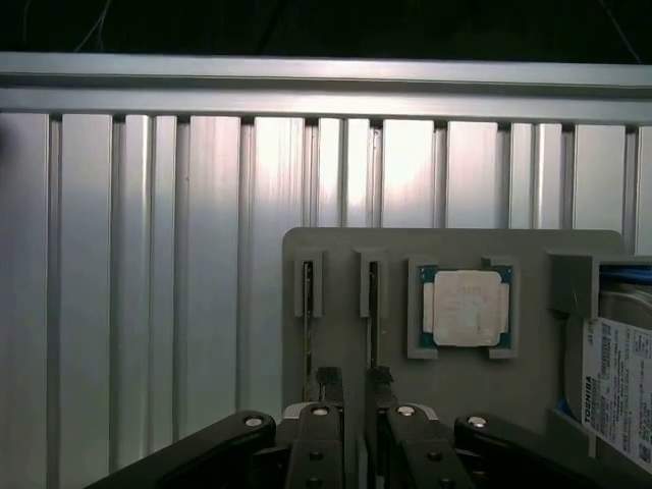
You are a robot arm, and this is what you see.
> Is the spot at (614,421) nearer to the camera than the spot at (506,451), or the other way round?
The spot at (506,451)
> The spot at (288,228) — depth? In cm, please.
About 24.7 cm
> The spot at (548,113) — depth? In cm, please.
About 24.8 cm
